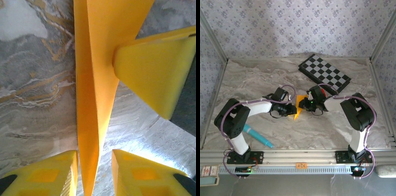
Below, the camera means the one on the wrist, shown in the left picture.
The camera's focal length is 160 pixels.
**Question:** how far is the paper plane at pixel [96, 81] off the gripper centerline, left or right (centimeters)?
**Answer:** 0.1 cm right

**Question:** how far do I still have to push forward to be even with the paper plane at pixel [96, 81]
Answer in centimeters.
**Answer:** 2.5 cm

